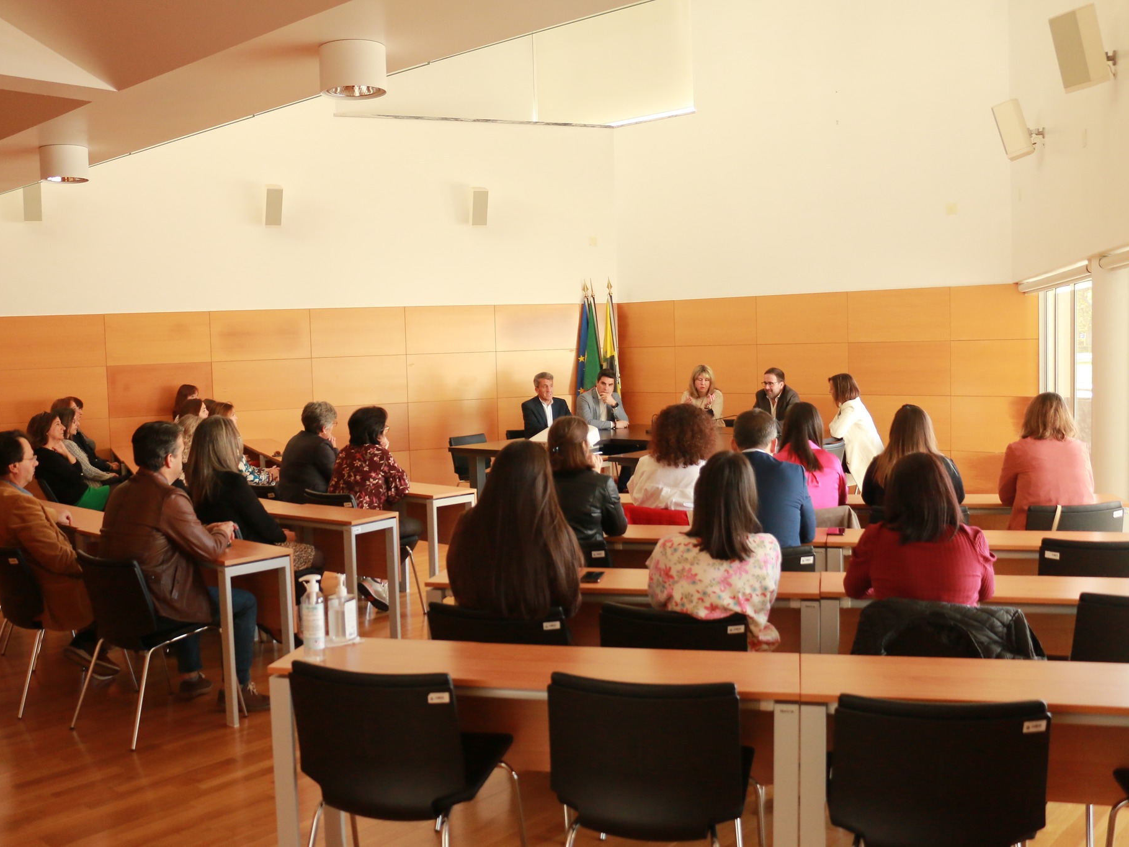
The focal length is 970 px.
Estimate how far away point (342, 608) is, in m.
2.998
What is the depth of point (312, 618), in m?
2.912
